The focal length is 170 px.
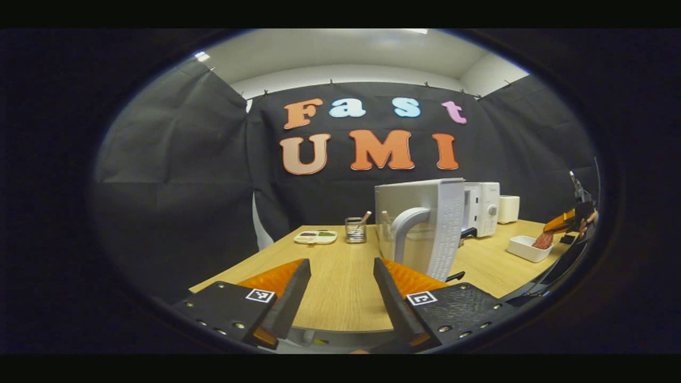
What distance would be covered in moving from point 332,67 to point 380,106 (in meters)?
0.78

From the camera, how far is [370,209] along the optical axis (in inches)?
39.55

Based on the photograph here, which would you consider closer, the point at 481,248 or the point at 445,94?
the point at 481,248

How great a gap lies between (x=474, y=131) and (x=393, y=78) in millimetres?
793

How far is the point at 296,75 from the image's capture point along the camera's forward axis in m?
1.23

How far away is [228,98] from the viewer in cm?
90.1

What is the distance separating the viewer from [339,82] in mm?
1120

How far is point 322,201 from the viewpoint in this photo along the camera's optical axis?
1029 millimetres

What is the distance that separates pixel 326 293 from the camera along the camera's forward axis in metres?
0.28

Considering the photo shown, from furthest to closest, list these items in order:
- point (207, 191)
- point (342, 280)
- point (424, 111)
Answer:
point (424, 111) > point (207, 191) > point (342, 280)

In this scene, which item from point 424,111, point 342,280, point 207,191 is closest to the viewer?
point 342,280

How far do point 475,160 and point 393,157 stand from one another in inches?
26.13

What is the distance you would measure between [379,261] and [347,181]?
0.88 meters

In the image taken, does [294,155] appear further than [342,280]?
Yes

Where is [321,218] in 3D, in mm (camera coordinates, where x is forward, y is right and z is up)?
(1043, -124, -174)

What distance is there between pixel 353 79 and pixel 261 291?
1524mm

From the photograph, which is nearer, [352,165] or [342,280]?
[342,280]

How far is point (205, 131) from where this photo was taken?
70.3cm

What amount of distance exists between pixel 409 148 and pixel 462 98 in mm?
813

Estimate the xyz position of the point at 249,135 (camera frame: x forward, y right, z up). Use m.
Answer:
(1.068, -0.685, 0.495)

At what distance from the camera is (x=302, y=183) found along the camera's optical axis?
1.03 metres

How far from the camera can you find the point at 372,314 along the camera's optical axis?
0.664ft

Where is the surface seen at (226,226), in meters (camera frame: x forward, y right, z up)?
(0.823, -0.672, -0.217)
